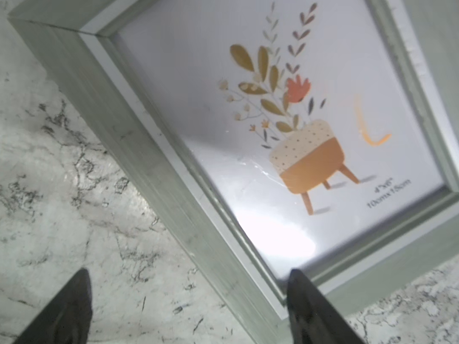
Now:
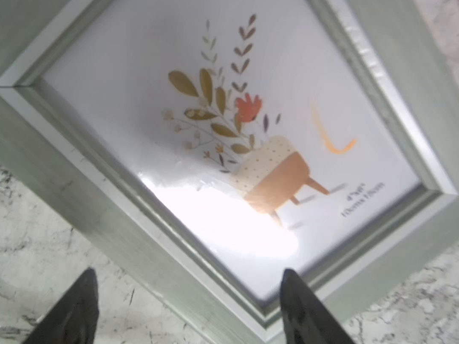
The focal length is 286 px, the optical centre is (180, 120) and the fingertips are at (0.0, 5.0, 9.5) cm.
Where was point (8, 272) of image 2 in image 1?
[33, 283]
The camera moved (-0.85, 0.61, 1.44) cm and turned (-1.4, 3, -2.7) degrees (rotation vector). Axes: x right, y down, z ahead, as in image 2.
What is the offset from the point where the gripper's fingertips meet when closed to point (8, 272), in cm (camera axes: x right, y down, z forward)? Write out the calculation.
Match in image 1: (33, 283)
Lens distortion: small
With the camera's turn undone = (33, 283) rotated by (1.4, -3, 2.7) degrees = (8, 271)
Parallax in y = 271 - 272 = -1 px, too small to triangulate
Depth ~ 13.9 cm
Right of the camera ~ -8.4 cm
Down from the camera ~ 6.9 cm
From the fingertips = (right, down, depth) - fingertips = (-8.4, 6.9, 13.9) - (0.0, 5.0, 9.5) = (-8.4, 1.9, 4.4) cm
Between the fingers? no
